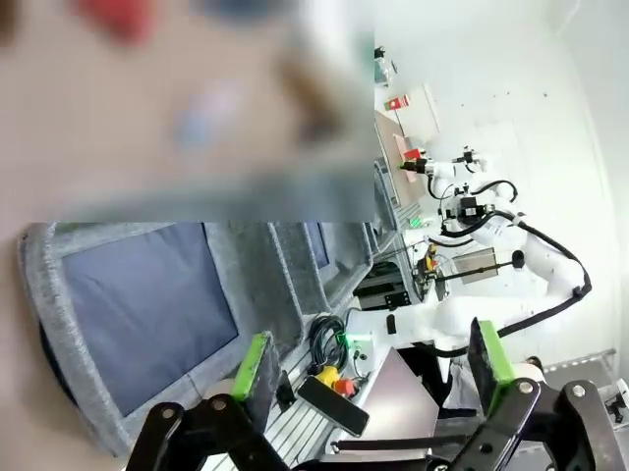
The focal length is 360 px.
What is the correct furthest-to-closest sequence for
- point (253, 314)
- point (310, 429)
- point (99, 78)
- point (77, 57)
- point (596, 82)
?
point (596, 82) > point (310, 429) > point (253, 314) > point (99, 78) > point (77, 57)

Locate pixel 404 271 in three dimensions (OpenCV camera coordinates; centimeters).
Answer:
(51.2, 17.4, 199.0)

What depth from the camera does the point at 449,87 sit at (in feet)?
10.47

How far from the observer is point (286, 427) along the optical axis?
700 mm

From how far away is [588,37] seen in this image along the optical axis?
2.26m

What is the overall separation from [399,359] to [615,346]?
12.206 feet

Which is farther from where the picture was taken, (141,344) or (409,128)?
(409,128)

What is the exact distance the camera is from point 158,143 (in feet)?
1.33

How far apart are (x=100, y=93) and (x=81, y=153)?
8.4 centimetres

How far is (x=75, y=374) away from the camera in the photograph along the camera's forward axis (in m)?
0.20

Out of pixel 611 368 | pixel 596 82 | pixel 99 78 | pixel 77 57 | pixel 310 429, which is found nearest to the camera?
pixel 77 57

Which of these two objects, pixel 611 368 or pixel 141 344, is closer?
pixel 141 344

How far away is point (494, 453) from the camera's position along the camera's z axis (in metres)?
0.06

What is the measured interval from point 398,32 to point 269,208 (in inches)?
141.03

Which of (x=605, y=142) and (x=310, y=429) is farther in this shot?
(x=605, y=142)

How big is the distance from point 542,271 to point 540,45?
10.710 feet

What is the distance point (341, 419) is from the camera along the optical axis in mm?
654

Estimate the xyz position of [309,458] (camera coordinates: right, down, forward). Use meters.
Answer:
(-0.013, 0.509, 0.726)

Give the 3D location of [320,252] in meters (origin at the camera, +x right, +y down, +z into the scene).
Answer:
(0.013, 0.024, 0.720)

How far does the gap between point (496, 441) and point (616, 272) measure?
13.804ft

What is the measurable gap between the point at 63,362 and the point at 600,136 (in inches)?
159.71

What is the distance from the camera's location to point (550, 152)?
2924 mm

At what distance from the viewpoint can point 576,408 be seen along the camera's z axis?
7.0 cm
